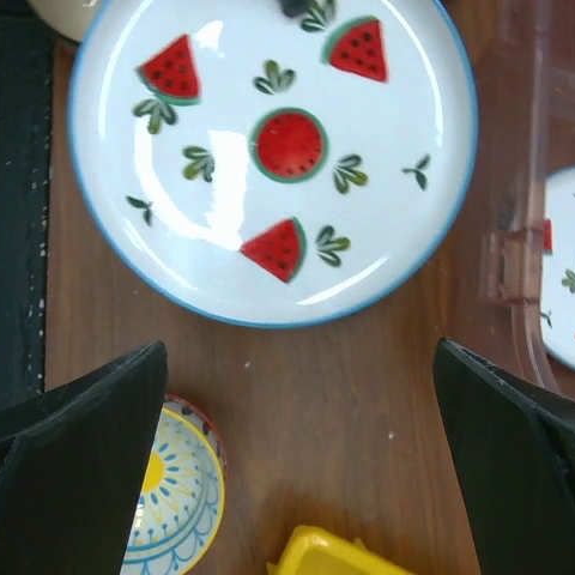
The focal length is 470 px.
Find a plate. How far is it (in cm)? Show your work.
Pixel: (273, 162)
Edges: (74, 163), (472, 163)
Apparent size = 472 − 74 = 398 px
True size ≈ 20.4 cm
Distance = focal length × true size / apparent size = 470 × 20.4 / 398 = 24.1 cm
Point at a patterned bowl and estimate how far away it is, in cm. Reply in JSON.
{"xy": [180, 508], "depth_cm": 32.8}
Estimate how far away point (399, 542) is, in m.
0.400
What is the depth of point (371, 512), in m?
0.400
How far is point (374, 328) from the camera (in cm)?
42.2
